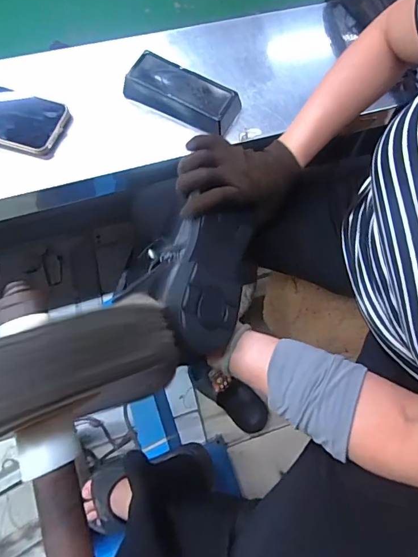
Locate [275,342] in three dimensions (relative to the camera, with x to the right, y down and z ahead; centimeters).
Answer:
(7.7, 6.4, 46.6)

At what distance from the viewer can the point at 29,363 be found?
31.7 centimetres

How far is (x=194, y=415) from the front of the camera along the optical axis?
1210 mm

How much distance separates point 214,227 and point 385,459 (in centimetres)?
27.2

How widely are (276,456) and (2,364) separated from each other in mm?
994

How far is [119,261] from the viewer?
4.413ft

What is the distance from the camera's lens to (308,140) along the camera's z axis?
1.536 ft

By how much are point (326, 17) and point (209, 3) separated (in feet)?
0.680

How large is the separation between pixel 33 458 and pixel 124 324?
0.447 ft

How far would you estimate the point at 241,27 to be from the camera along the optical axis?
581 millimetres

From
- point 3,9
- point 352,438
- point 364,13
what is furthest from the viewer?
point 3,9

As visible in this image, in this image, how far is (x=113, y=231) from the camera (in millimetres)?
1343

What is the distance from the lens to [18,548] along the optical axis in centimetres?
86.4

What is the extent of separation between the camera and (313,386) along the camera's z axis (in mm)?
419

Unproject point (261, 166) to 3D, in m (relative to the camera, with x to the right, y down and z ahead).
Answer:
(0.064, -0.136, 0.460)

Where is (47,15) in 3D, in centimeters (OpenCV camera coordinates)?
(-27.2, -44.4, 63.5)

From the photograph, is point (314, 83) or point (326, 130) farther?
point (314, 83)

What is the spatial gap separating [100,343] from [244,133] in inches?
13.63

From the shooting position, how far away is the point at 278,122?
1.798ft

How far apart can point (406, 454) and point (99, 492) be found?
59.0 centimetres

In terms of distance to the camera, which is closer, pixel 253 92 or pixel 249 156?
pixel 249 156

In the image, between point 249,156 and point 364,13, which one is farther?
point 364,13

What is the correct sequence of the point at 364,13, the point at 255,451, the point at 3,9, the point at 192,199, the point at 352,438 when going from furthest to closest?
the point at 255,451, the point at 3,9, the point at 364,13, the point at 192,199, the point at 352,438
